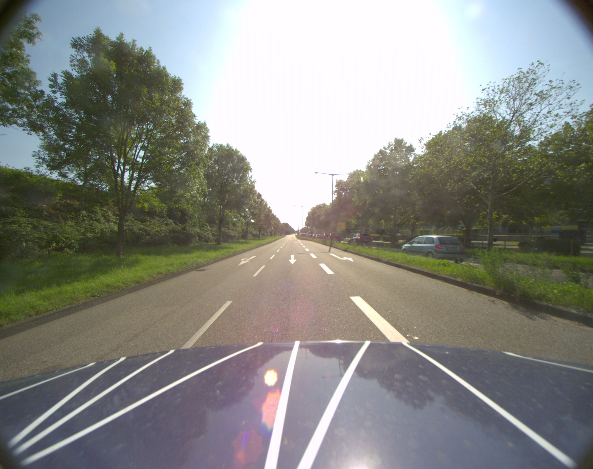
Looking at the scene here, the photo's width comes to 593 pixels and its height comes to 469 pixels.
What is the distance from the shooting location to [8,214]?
10721 mm

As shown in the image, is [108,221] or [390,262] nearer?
[390,262]

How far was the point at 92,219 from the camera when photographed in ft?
49.7

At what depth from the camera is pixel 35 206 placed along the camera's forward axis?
1275cm

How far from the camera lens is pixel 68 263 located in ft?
31.1

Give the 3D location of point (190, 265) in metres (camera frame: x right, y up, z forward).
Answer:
(-5.21, -1.37, 10.14)

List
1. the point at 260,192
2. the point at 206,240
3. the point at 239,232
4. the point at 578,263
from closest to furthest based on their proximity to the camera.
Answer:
1. the point at 578,263
2. the point at 206,240
3. the point at 260,192
4. the point at 239,232

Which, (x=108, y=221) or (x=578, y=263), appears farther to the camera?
(x=108, y=221)

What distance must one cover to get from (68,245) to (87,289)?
823 cm

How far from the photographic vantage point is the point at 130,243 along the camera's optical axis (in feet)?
50.1

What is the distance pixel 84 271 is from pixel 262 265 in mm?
7151

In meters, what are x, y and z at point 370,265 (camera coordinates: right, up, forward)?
(3.62, -1.44, 10.43)

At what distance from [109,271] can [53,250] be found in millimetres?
4965

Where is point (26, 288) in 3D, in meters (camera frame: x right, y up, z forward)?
(-7.19, -1.36, 5.53)

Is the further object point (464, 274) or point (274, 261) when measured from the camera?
point (274, 261)

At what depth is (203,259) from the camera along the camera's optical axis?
1226 cm

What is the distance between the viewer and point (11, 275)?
6.59 m

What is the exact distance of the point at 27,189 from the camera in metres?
13.9

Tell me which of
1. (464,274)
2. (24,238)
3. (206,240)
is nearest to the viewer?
(464,274)

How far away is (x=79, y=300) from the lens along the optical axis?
4.87 meters

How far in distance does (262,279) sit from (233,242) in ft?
77.8

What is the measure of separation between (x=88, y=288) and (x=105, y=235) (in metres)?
11.4

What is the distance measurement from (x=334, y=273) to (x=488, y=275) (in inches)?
199
